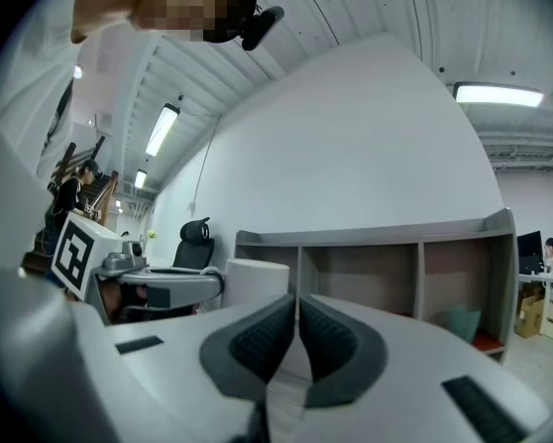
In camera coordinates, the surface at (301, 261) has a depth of 415 mm.
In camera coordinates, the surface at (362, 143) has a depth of 497 mm.
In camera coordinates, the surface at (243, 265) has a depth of 165 mm.
